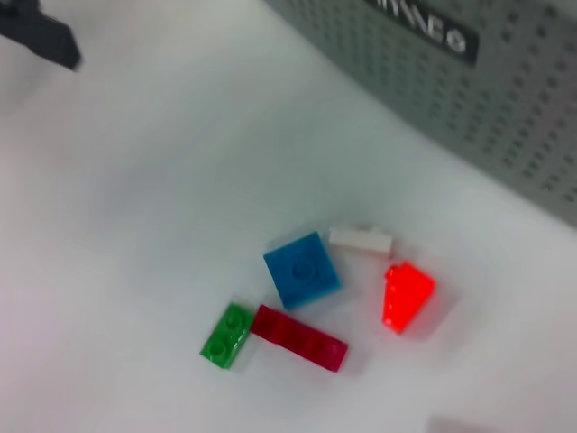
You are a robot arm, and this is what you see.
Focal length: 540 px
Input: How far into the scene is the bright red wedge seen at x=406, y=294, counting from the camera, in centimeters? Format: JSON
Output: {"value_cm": 26.9}
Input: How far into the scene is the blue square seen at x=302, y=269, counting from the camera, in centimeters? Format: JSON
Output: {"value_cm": 28.3}
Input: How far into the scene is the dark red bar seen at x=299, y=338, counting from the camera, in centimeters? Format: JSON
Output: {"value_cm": 27.6}
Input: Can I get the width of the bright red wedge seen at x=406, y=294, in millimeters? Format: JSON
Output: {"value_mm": 21}
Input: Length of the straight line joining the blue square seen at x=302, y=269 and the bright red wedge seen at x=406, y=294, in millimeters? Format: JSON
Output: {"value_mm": 54}
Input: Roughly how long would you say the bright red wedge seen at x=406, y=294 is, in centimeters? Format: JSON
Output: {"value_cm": 3.0}
